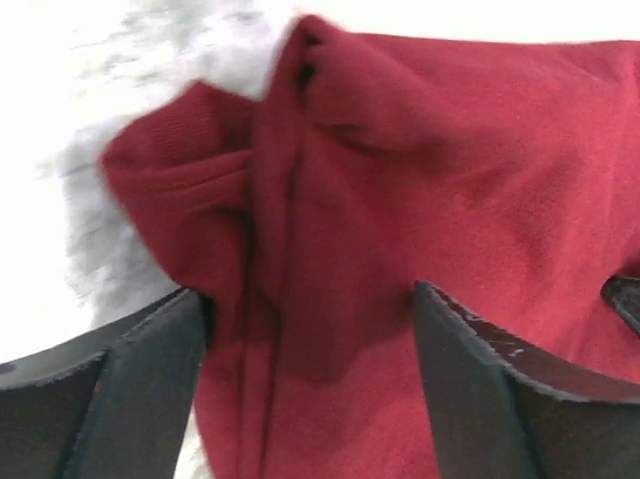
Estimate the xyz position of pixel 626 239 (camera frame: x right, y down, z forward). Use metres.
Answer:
(0.152, 0.000, 0.223)

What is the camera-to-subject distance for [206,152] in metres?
0.129

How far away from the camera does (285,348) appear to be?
14.7 cm

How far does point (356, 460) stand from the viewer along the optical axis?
169mm

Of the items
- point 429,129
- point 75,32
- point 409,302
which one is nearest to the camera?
point 75,32

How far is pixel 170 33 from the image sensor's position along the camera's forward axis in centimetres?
12.1

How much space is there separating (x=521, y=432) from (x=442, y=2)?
0.141m

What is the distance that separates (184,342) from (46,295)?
0.148 ft

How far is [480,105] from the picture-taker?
0.142 meters

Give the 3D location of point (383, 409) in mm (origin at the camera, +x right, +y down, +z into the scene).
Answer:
(23, 62, 166)

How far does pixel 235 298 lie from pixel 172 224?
29 mm

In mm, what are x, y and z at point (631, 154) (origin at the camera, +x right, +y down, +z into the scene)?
(139, -38, 201)

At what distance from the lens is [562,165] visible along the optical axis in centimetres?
16.8

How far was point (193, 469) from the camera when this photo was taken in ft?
0.575

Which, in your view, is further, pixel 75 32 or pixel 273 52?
pixel 273 52

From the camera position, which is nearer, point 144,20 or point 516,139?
point 144,20

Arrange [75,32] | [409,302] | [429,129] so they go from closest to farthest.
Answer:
[75,32] → [429,129] → [409,302]

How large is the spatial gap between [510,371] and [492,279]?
0.345ft

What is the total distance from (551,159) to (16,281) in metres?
0.175

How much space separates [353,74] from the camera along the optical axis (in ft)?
0.394

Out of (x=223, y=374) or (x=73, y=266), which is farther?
(x=223, y=374)

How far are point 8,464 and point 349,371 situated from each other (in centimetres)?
10.7

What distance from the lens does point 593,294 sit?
0.227 meters
